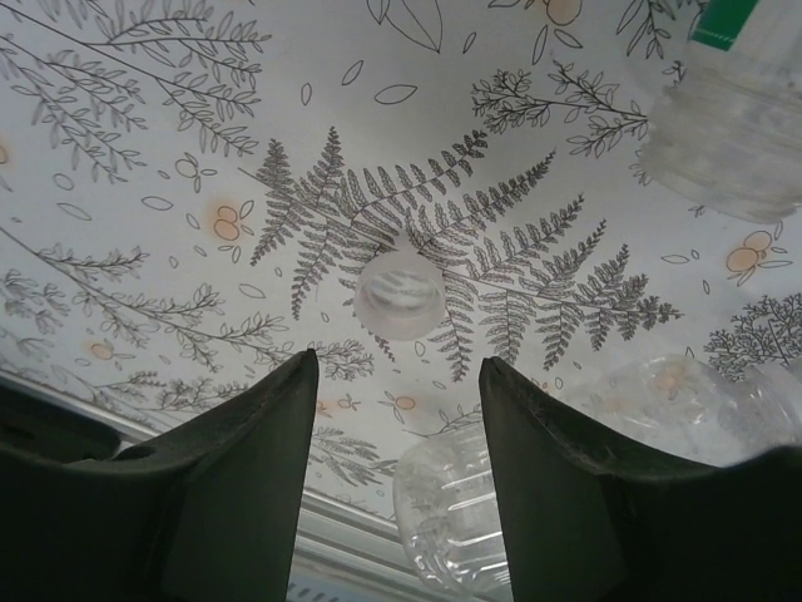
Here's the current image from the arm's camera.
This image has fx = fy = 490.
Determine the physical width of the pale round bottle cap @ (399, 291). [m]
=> Probably around 0.034 meters.
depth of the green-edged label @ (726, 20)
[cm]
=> Looks like 9.6 centimeters.
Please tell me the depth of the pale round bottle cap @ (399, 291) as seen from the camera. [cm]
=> Roughly 18.5 centimeters.
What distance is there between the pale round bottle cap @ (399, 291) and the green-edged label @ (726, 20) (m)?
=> Straight line: 0.122 meters.
